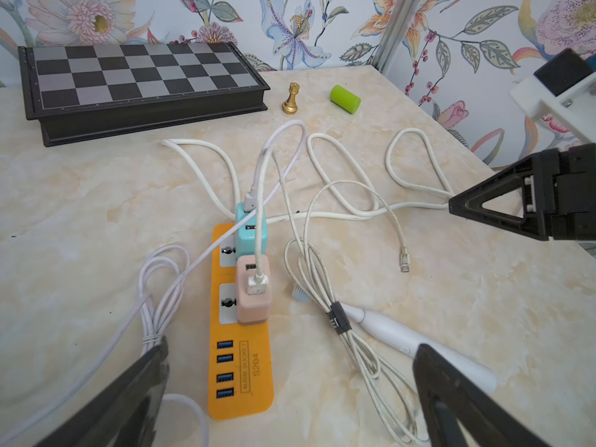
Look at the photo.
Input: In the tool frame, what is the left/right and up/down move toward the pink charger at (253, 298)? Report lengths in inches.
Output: Left 1.1 inches, down 1.8 inches
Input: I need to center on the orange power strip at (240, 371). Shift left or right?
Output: Left
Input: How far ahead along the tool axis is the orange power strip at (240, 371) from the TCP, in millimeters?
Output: Approximately 60 millimeters
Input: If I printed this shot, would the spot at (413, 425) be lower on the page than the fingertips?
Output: Yes
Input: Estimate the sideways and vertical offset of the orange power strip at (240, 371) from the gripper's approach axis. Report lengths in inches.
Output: Left 1.6 inches, down 3.9 inches
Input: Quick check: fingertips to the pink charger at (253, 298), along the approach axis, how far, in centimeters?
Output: Approximately 7.8 centimeters
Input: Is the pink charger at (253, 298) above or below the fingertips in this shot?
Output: Above
